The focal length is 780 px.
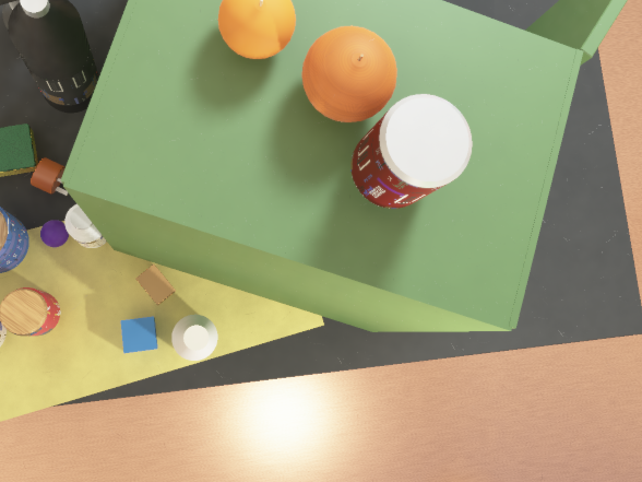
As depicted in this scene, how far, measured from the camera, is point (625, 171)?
223.5 centimetres

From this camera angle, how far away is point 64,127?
116.1 centimetres

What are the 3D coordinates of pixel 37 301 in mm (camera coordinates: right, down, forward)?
(-372, 79, 1016)

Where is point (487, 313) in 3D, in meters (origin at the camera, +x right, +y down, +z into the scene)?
(0.149, 0.064, 0.702)

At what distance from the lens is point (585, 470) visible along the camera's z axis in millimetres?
2110

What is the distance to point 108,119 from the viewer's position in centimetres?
66.2

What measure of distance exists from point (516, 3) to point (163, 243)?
80.0 centimetres

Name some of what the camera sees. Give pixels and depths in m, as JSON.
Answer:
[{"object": "bottle", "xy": [55, 49], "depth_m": 0.928}]

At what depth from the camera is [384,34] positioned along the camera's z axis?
2.350 feet

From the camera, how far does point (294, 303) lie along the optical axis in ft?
3.67

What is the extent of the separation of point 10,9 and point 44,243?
0.35 metres

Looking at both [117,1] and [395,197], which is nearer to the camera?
[395,197]

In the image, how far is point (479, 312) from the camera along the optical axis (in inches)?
27.60

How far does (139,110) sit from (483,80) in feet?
1.04

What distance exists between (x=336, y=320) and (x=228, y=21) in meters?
0.65

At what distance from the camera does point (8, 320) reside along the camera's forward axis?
3.302 ft
